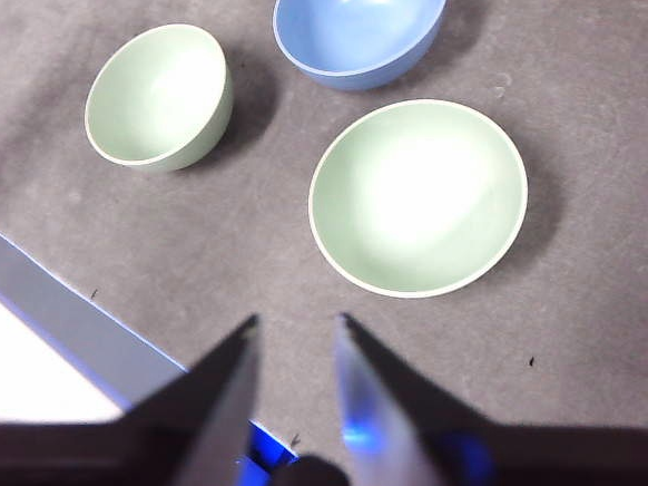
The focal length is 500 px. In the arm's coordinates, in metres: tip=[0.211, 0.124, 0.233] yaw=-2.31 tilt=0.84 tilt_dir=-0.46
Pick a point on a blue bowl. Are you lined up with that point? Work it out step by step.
Blue bowl: pixel (361, 18)
Going straight down, the gripper lands at: (394, 405)
Error right in the picture ~ -0.006 m
Error up in the picture ~ 0.320 m
Picture right, in the arm's axes = (cos(yaw), sin(yaw)) = (cos(-2.31), sin(-2.31)) = (-0.674, -0.739)
Picture up, in the arm's axes = (-sin(yaw), cos(yaw)) = (0.739, -0.674)
Move = error right * picture right + error up * picture up = -0.006 * (-0.674, -0.739) + 0.320 * (0.739, -0.674) = (0.241, -0.211) m
Goal = tip + move = (0.211, 0.124) + (0.241, -0.211) = (0.452, -0.087) m
Length of the move = sqrt(0.241**2 + (-0.211)**2) = 0.320 m
Lined up (within 0.02 m)? 0.320 >= 0.02, so no
